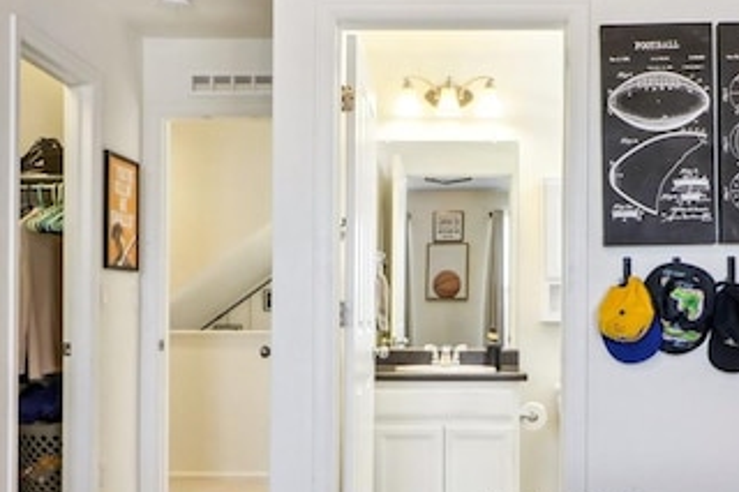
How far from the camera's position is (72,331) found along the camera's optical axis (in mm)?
3605

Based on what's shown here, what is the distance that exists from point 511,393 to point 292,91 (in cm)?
156

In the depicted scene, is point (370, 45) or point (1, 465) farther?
point (370, 45)

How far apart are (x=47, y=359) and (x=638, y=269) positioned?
2659mm

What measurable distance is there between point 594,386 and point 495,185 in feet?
5.16

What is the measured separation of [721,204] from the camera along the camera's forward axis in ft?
8.19

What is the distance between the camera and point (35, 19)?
320 centimetres

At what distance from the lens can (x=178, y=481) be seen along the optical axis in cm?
524

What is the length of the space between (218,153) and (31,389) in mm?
2394

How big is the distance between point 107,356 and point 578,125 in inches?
94.1

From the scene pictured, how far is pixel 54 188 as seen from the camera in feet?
13.0

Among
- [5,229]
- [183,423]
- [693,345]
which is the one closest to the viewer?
[693,345]

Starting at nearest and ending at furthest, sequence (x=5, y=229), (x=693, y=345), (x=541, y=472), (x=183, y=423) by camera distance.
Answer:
(x=693, y=345), (x=5, y=229), (x=541, y=472), (x=183, y=423)

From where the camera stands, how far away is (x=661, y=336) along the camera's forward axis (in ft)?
8.17

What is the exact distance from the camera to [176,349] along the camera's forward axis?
17.9ft

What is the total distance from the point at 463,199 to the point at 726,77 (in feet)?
5.21

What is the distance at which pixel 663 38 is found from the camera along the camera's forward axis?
258 centimetres

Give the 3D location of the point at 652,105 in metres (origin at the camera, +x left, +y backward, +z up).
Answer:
(-0.91, -2.56, 0.45)

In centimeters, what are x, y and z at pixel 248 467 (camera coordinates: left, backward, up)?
(79, -534, -147)

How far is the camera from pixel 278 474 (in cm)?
265

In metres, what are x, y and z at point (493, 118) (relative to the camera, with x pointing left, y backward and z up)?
(-0.60, -3.92, 0.61)

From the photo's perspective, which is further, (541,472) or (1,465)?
(541,472)
